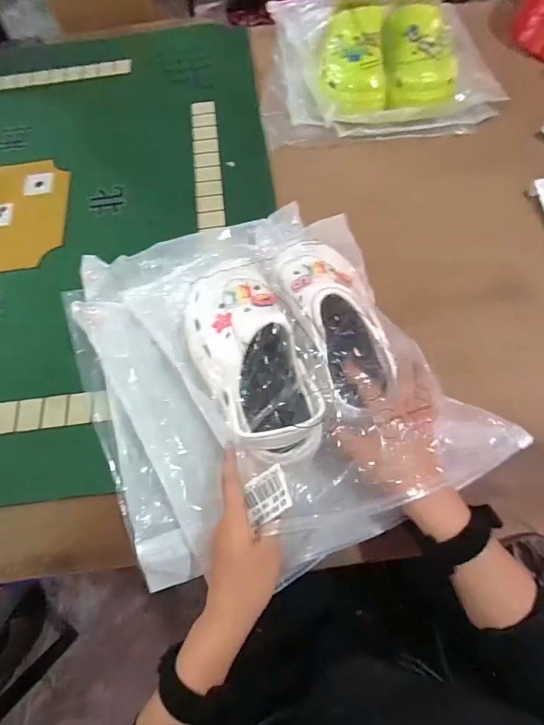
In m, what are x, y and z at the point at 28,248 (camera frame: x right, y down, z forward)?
(-0.363, -0.169, 0.593)

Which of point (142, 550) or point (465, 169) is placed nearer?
point (142, 550)

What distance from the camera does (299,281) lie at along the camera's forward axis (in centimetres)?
44.3

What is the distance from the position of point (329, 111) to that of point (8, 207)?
511 millimetres

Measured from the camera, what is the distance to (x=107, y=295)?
515mm

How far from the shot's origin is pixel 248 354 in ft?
1.267

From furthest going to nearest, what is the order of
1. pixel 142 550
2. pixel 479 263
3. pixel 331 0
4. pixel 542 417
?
pixel 331 0 > pixel 479 263 > pixel 542 417 > pixel 142 550

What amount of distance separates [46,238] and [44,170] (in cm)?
11.8

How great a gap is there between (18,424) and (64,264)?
0.242 m

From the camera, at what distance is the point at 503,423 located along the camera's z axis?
385 mm

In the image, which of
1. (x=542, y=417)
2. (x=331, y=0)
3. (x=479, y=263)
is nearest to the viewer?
(x=542, y=417)

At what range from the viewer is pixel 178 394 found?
0.454 meters

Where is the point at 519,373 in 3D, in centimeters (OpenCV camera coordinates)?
(33.0, 1.5, 53.8)

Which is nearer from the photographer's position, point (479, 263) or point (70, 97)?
point (479, 263)

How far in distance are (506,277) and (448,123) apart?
0.272 metres

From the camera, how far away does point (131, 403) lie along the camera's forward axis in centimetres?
44.0

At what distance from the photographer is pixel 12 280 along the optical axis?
0.552 m

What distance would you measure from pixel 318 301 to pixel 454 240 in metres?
0.329

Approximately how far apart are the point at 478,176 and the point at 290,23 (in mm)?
437

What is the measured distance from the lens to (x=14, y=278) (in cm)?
55.2

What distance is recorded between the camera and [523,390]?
20.97 inches

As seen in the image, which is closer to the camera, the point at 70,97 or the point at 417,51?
the point at 417,51

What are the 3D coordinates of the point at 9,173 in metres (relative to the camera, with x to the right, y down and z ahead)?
(-0.409, -0.294, 0.618)
